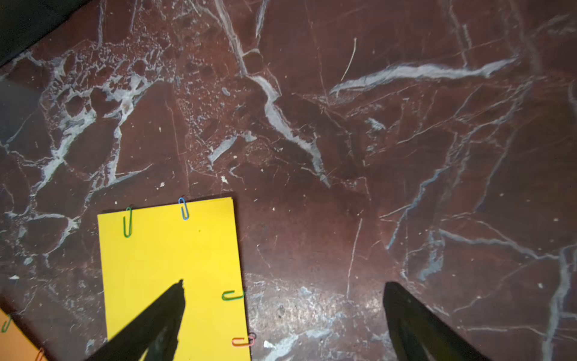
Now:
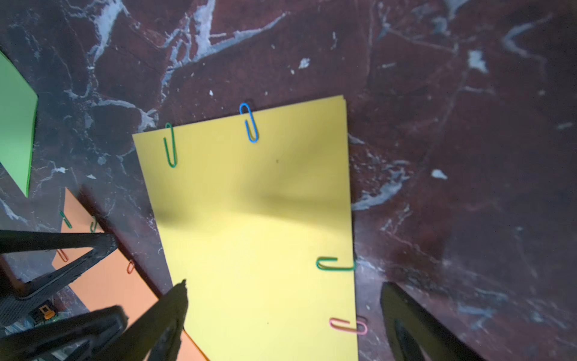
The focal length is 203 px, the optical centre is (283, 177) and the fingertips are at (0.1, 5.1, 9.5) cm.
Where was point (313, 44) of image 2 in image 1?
[165, 176]
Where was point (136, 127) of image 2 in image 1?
[63, 230]
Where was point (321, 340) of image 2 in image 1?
[227, 357]
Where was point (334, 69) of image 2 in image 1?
[174, 187]
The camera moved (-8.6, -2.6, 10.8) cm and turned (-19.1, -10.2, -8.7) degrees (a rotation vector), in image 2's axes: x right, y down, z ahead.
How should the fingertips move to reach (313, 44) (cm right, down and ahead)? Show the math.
Same point in image 1: (165, 176)
Lens distortion: small
With the camera's turn undone = (165, 176) rotated by (19.1, 10.2, 8.7) degrees = (210, 93)
Disparity in x = 210 − 313 = -103 px
Pixels from centre = 210 − 283 = -73 px
Depth = (focal length × move right − pixels from centre × move ahead) / disparity = (203 × (-8.6) − (-73) × 10.8) / (-103) = (-1745.8 − (-788.4)) / (-103) = -957.4 / (-103) = 9.3 cm
Right of the camera ≈ 1.4 cm
Down from the camera ≈ -5.7 cm
From the fingertips = (right, down, depth) − fingertips = (1.4, -5.7, 9.3) − (0.1, 5.1, 9.5) = (1.3, -10.8, -0.2) cm
Between the fingers? no
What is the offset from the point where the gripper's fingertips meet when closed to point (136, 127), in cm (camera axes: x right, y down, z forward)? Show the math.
Same point in image 1: (63, 230)
Lens distortion: small
With the camera's turn undone = (63, 230) rotated by (19.1, 10.2, 8.7) degrees = (130, 132)
Disparity in x = 130 − 136 = -6 px, too small to triangulate
Depth ≈ 15.0 cm
Right of the camera ≈ -10.9 cm
Down from the camera ≈ -3.5 cm
From the fingertips = (right, down, depth) − fingertips = (-10.9, -3.5, 15.0) − (0.1, 5.1, 9.5) = (-11.0, -8.6, 5.5) cm
Between the fingers? no
